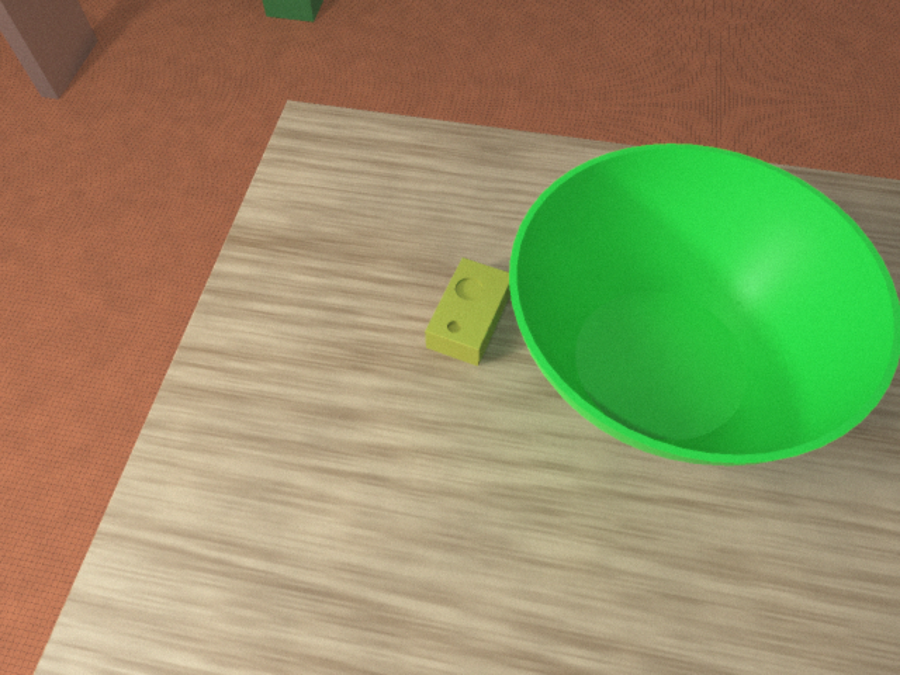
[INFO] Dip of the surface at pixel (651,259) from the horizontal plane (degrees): 58°
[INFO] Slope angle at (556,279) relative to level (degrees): 61°
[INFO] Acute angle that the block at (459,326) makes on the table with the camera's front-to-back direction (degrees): 23°
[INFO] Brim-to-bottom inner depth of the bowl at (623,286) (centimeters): 9 cm
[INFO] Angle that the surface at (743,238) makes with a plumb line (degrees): 28°
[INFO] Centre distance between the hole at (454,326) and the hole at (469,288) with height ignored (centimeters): 3 cm
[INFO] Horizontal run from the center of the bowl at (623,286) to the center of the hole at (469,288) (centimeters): 14 cm
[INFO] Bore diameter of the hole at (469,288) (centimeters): 2 cm
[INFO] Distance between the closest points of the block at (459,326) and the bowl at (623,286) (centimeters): 3 cm
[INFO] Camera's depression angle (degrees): 59°
